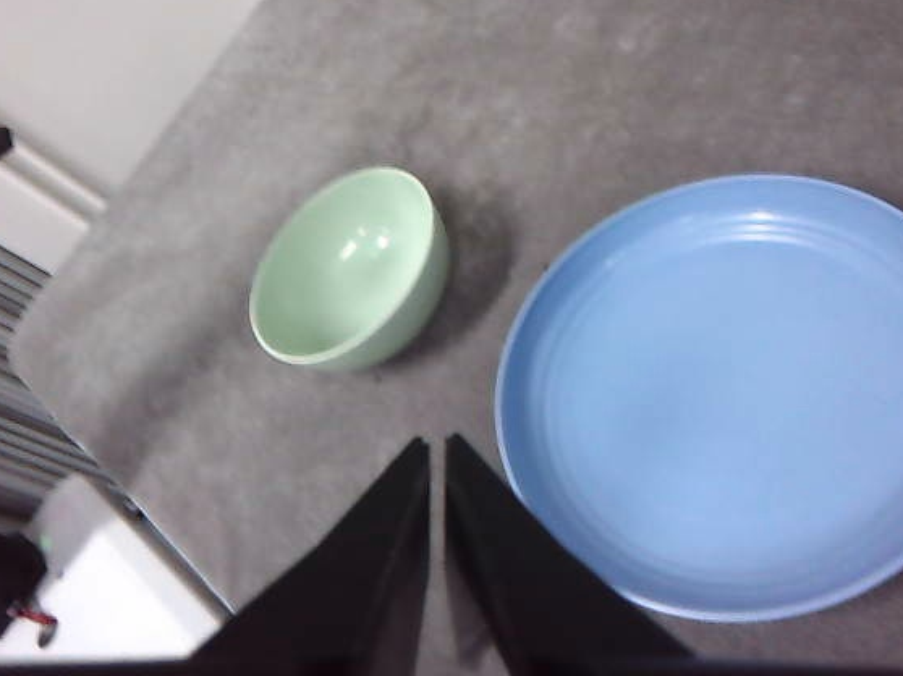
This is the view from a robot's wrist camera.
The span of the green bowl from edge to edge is 13.0 centimetres.
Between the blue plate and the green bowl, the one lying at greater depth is the green bowl.
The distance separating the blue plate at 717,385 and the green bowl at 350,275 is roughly 25.6 centimetres.
